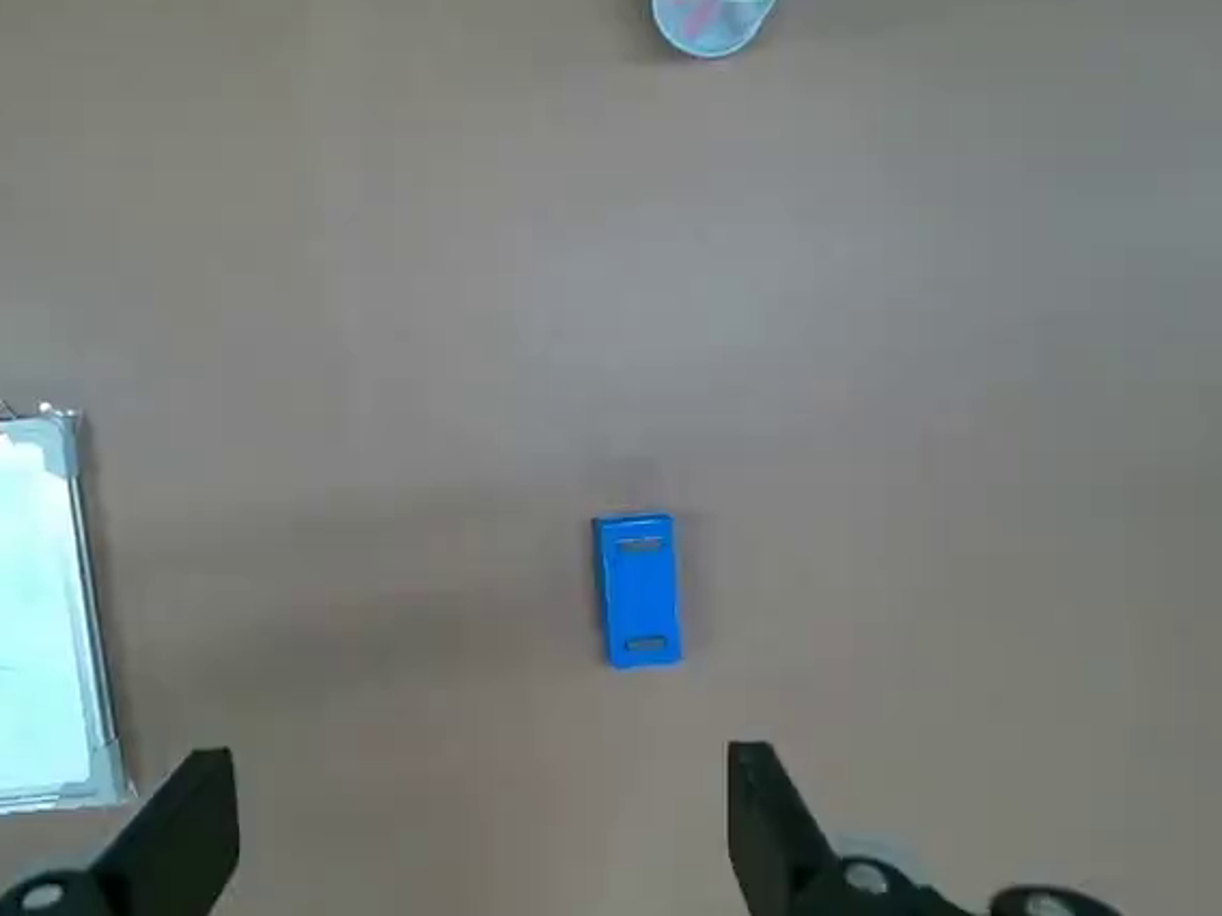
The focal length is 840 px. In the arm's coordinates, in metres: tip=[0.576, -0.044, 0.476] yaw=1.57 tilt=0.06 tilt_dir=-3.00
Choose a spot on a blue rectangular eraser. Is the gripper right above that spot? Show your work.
Blue rectangular eraser: at (634, 544)
Going straight down, the gripper lands at: (531, 492)
Offset right in the picture ≈ 0.074 m
Offset up in the picture ≈ -0.035 m
Picture right, in the arm's axes = (cos(yaw), sin(yaw)) = (cos(1.57), sin(1.57)) = (0.001, 1.000)
Picture up, in the arm's axes = (-sin(yaw), cos(yaw)) = (-1.000, 0.001)
Move = offset right × picture right + offset up × picture up = 0.074 × (0.001, 1.000) + (-0.035) × (-1.000, 0.001) = (0.035, 0.074) m
Goal = tip + move = (0.576, -0.044) + (0.035, 0.074) = (0.611, 0.030) m
Length of the move = √(0.035² + 0.074²) = 0.082 m
Lined up (within 0.02 m)? 0.082 ≥ 0.02, so no
